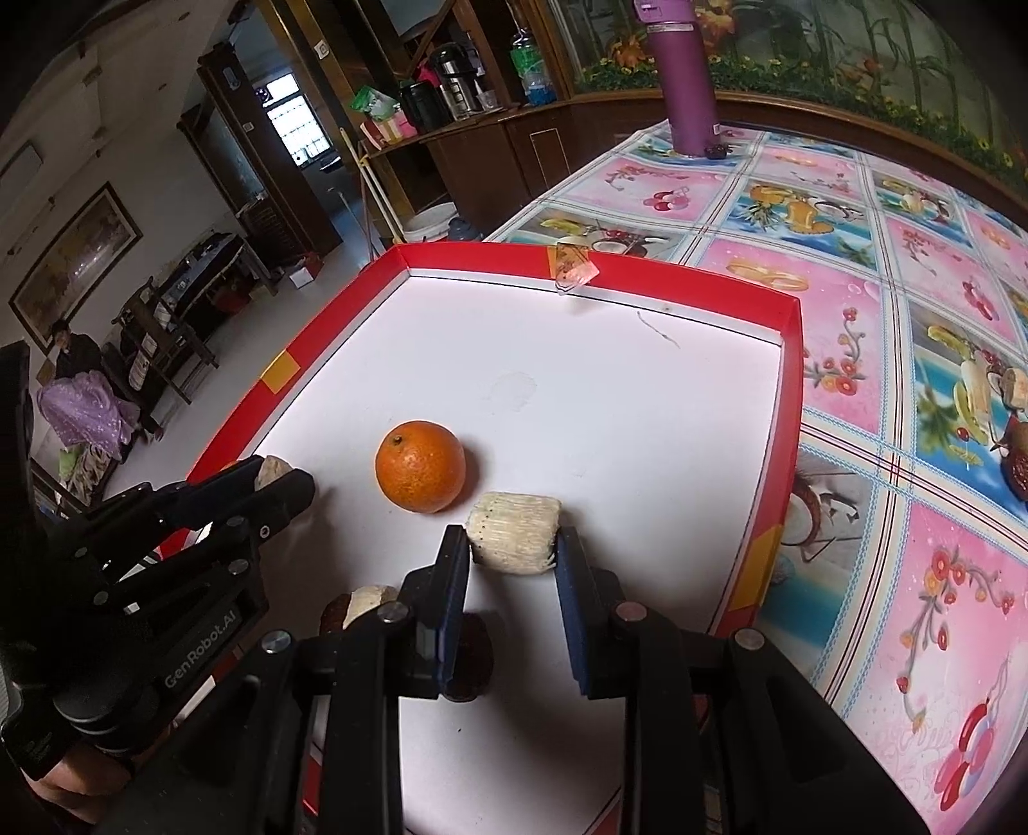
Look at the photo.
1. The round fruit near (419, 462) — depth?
13.0 centimetres
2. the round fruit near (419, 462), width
3.2 centimetres
